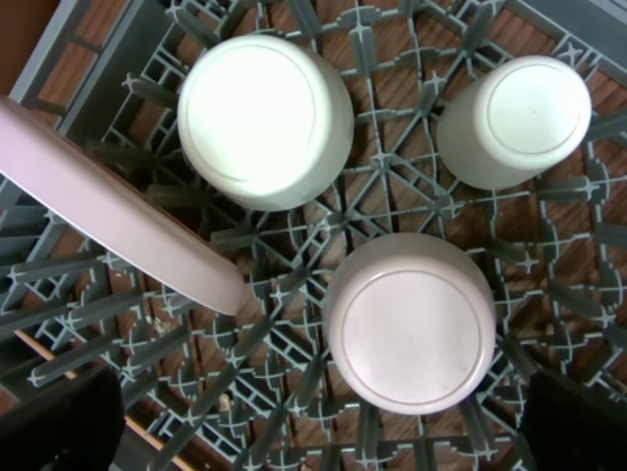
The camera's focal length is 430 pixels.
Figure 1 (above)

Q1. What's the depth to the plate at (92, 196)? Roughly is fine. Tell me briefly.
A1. Maybe 17 cm.

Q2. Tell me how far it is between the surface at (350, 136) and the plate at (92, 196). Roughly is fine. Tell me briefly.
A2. Approximately 18 cm.

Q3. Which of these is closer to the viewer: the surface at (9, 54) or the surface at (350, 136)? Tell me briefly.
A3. The surface at (350, 136), I think.

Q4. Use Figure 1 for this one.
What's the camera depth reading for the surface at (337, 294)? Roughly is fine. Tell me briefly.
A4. Roughly 27 cm from the viewpoint.

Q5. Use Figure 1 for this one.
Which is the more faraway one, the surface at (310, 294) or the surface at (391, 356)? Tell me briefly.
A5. It would be the surface at (310, 294).

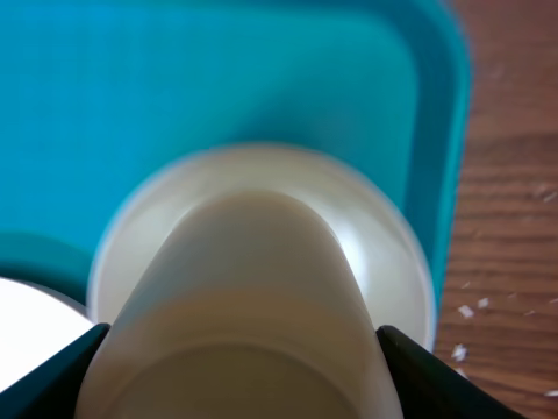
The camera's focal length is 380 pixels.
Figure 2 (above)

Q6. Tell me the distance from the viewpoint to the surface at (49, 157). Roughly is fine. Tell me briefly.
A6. Close to 17 cm.

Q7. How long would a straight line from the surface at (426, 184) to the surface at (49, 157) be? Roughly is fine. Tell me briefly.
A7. It's about 17 cm.

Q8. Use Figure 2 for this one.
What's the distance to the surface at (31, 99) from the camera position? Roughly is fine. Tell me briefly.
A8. 17 cm or so.

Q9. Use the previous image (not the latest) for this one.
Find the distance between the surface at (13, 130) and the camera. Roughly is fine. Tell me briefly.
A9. The surface at (13, 130) sits about 17 cm away.

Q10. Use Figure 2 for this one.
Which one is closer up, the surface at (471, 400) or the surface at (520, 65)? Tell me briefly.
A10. The surface at (471, 400) is closest.

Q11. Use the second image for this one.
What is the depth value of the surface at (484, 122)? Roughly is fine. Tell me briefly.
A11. Approximately 17 cm.

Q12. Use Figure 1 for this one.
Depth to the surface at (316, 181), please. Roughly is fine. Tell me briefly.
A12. I'd estimate 28 cm.

